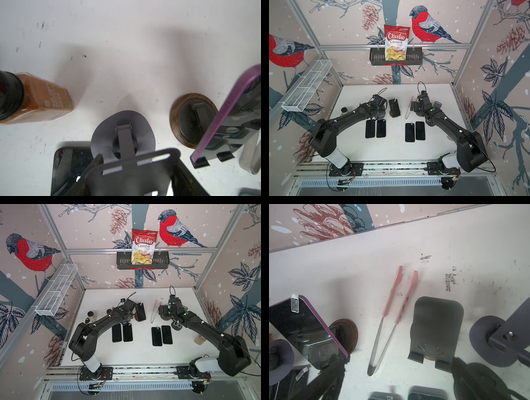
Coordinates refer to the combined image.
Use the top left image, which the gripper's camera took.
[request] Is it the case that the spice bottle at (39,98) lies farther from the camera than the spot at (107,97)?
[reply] No.
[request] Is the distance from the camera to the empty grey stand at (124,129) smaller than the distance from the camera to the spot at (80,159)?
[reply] Yes.
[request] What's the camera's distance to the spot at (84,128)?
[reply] Roughly 19.6 centimeters.
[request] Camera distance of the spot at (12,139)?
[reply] Roughly 19.2 centimeters.
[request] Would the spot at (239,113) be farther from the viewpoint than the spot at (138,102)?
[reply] No.
